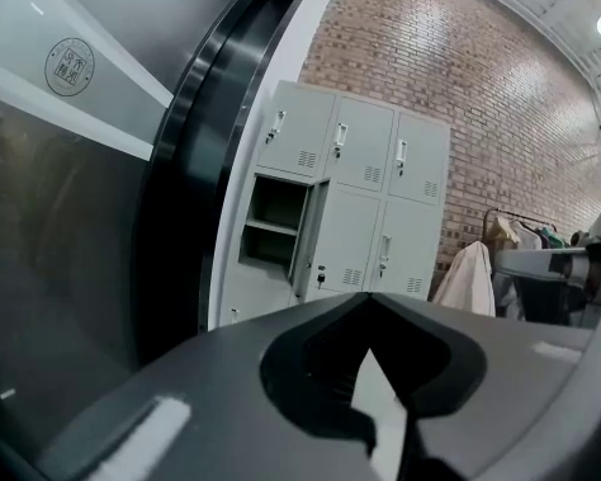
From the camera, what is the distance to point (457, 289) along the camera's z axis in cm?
90.6

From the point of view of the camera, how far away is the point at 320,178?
716 mm

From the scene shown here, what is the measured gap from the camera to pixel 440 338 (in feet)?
0.186

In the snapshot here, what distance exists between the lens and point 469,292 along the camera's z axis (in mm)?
853

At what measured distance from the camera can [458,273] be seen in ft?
3.000

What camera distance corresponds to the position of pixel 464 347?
4.8 centimetres

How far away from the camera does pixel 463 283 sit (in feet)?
2.952
